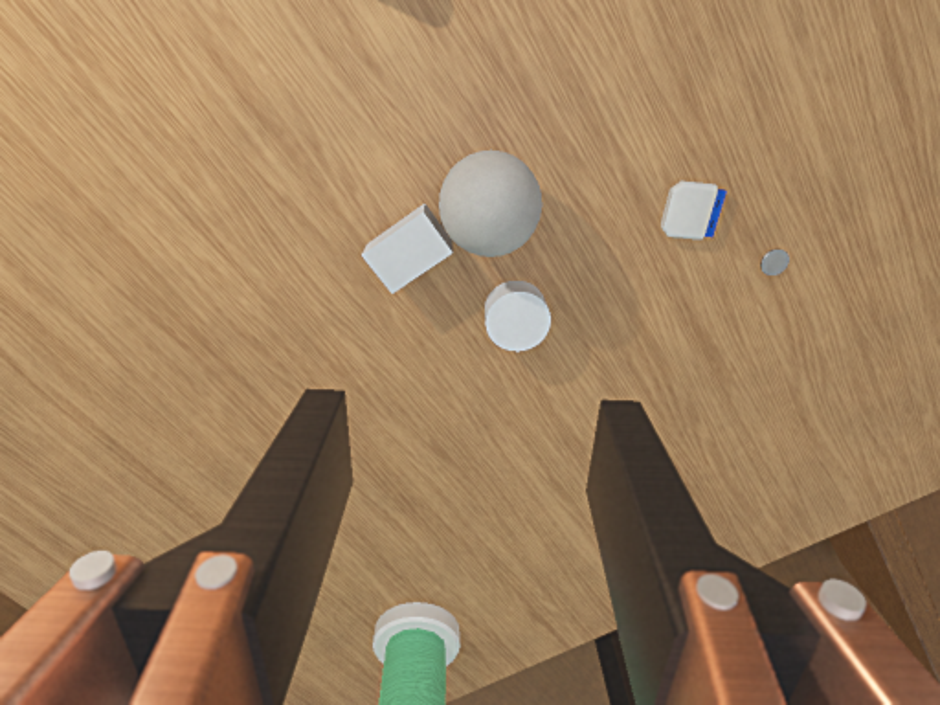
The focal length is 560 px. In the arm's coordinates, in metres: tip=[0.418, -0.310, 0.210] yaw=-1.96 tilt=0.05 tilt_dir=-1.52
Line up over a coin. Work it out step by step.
Coin: at (775, 261)
Where the gripper would land: (460, 195)
Error right in the image: about 0.237 m
Error up in the image: about -0.054 m
Image right, in the arm's axes = (cos(yaw), sin(yaw)) = (cos(-1.96), sin(-1.96)) = (-0.379, -0.925)
Image up, in the arm's axes = (-sin(yaw), cos(yaw)) = (0.925, -0.379)
Move = error right * image right + error up * image up = 0.237 * (-0.379, -0.925) + (-0.054) * (0.925, -0.379) = (-0.140, -0.199) m
Goal = tip + move = (0.418, -0.310) + (-0.140, -0.199) = (0.278, -0.509) m
Distance to move = sqrt((-0.140)^2 + (-0.199)^2) = 0.243 m
Lined up already (within 0.02 m)? 0.243 >= 0.02, so no
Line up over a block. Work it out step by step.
Block: at (408, 248)
Where the gripper would land: (460, 195)
Error right in the image: about -0.035 m
Error up in the image: about -0.042 m
Image right, in the arm's axes = (cos(yaw), sin(yaw)) = (cos(-1.96), sin(-1.96)) = (-0.379, -0.925)
Image up, in the arm's axes = (-sin(yaw), cos(yaw)) = (0.925, -0.379)
Move = error right * image right + error up * image up = -0.035 * (-0.379, -0.925) + (-0.042) * (0.925, -0.379) = (-0.026, 0.048) m
Goal = tip + move = (0.418, -0.310) + (-0.026, 0.048) = (0.392, -0.262) m
Distance to move = sqrt((-0.026)^2 + 0.048^2) = 0.055 m
Lined up already (within 0.02 m)? 0.055 >= 0.02, so no
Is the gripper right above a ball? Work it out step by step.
Ball: at (491, 202)
Where the gripper would land: (460, 195)
Error right in the image: about 0.018 m
Error up in the image: about -0.002 m
Image right, in the arm's axes = (cos(yaw), sin(yaw)) = (cos(-1.96), sin(-1.96)) = (-0.379, -0.925)
Image up, in the arm's axes = (-sin(yaw), cos(yaw)) = (0.925, -0.379)
Move = error right * image right + error up * image up = 0.018 * (-0.379, -0.925) + (-0.002) * (0.925, -0.379) = (-0.009, -0.016) m
Goal = tip + move = (0.418, -0.310) + (-0.009, -0.016) = (0.409, -0.326) m
Distance to move = sqrt((-0.009)^2 + (-0.016)^2) = 0.018 m
Lined up (within 0.02 m)? 0.018 < 0.02, so yes
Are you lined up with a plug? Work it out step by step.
Plug: at (693, 210)
Where the gripper would land: (460, 195)
Error right in the image: about 0.163 m
Error up in the image: about -0.016 m
Image right, in the arm's axes = (cos(yaw), sin(yaw)) = (cos(-1.96), sin(-1.96)) = (-0.379, -0.925)
Image up, in the arm's axes = (-sin(yaw), cos(yaw)) = (0.925, -0.379)
Move = error right * image right + error up * image up = 0.163 * (-0.379, -0.925) + (-0.016) * (0.925, -0.379) = (-0.077, -0.145) m
Goal = tip + move = (0.418, -0.310) + (-0.077, -0.145) = (0.341, -0.455) m
Distance to move = sqrt((-0.077)^2 + (-0.145)^2) = 0.164 m
Lined up (within 0.02 m)? 0.164 >= 0.02, so no
